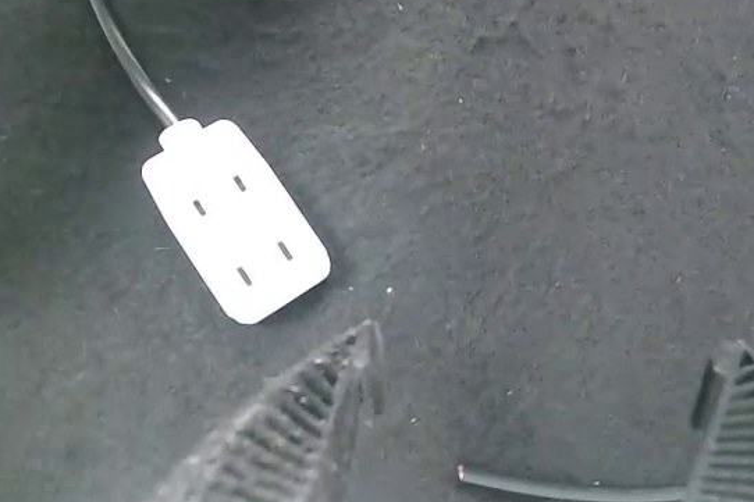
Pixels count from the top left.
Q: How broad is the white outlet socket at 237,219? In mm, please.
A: 31mm
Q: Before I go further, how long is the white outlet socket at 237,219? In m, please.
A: 0.058m
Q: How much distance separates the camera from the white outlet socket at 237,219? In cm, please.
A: 16.9cm
